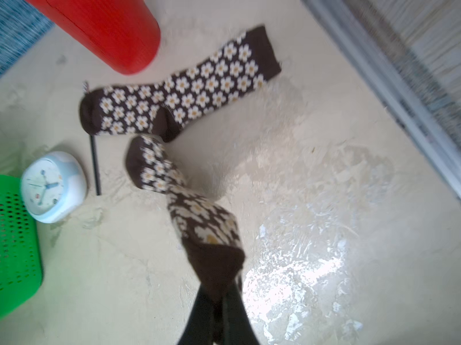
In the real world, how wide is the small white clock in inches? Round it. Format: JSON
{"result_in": 4}
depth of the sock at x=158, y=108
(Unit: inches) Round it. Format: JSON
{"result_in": 12}
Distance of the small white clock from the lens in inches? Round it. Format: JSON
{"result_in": 12}
